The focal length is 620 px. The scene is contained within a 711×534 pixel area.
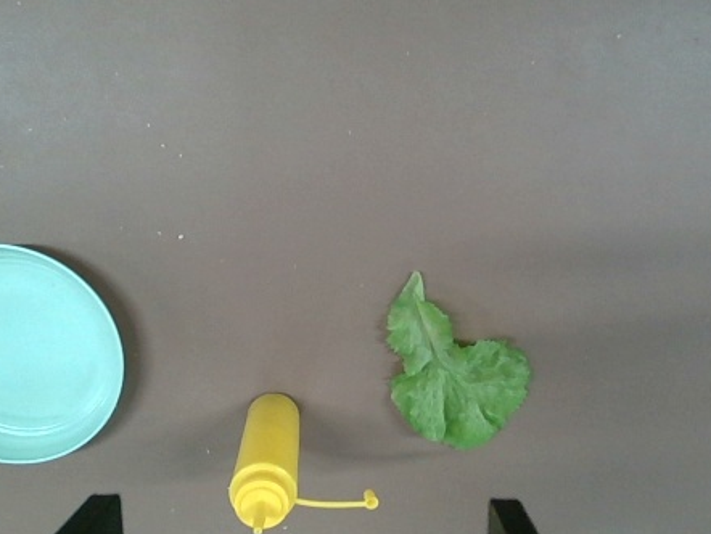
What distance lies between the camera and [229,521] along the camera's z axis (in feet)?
1.938

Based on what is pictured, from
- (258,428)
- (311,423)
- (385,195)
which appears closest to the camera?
(258,428)

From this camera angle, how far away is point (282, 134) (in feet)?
1.702

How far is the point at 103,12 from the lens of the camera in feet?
1.628

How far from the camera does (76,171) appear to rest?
520mm

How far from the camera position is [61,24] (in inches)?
19.57

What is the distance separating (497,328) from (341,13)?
11.76 inches

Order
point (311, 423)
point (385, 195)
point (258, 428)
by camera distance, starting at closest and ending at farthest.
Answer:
point (258, 428), point (385, 195), point (311, 423)

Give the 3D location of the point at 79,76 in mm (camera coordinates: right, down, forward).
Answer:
(-224, -154, 505)

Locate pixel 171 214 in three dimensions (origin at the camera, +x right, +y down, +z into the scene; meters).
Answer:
(-0.157, -0.044, 0.530)

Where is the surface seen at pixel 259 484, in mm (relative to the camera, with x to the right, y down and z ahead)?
(-66, 151, 426)

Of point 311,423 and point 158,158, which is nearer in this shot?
point 158,158

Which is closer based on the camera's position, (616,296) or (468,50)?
(468,50)

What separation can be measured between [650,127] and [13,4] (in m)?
0.528

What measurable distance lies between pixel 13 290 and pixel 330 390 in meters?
0.290

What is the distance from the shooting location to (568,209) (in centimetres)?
53.9

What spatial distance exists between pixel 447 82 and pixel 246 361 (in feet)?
0.971

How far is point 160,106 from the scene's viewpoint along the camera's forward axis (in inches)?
20.14

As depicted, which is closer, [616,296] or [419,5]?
[419,5]

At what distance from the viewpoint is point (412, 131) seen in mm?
522

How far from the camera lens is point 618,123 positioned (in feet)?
1.724

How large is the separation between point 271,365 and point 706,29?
0.464 m

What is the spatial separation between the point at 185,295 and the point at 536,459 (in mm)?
360
